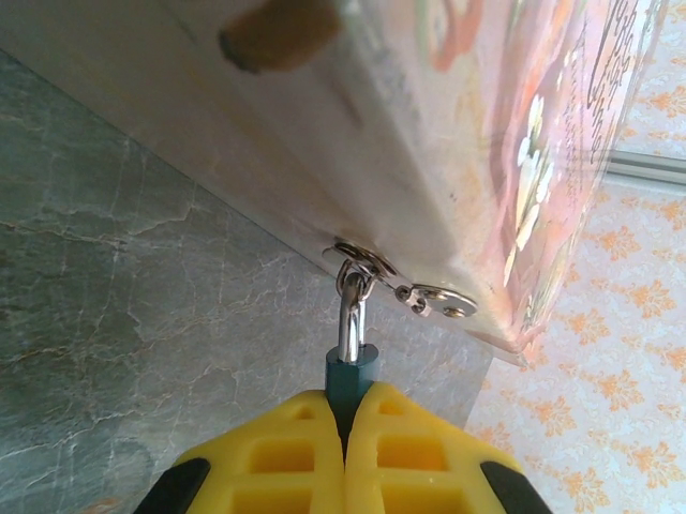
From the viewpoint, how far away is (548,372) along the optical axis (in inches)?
24.71

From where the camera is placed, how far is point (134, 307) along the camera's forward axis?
0.117 metres

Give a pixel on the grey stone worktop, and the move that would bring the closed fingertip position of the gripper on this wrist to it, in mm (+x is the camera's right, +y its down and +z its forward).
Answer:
[129,300], offset (-58, -23, 21)

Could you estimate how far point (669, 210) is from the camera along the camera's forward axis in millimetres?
635

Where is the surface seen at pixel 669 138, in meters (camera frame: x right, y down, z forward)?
(0.476, -0.172, 0.600)

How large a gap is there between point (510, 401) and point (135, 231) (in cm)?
65.1

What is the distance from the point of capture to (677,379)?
22.13 inches

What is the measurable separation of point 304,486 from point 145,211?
0.083 meters

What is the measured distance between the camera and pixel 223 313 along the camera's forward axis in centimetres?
14.5

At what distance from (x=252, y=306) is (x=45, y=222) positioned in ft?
0.249

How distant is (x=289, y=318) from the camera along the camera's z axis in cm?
17.6

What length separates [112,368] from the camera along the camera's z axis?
0.117m

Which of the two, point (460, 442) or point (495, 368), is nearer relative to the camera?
point (460, 442)

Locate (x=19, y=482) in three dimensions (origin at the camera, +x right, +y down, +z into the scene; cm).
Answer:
(-8.0, 5.7, 10.6)

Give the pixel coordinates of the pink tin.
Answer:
[450,129]

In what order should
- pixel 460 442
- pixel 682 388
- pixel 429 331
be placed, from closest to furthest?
1. pixel 460 442
2. pixel 429 331
3. pixel 682 388

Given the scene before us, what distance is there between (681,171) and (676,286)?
6.85 inches

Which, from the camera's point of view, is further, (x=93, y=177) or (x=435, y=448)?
(x=93, y=177)

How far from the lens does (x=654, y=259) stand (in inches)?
24.47
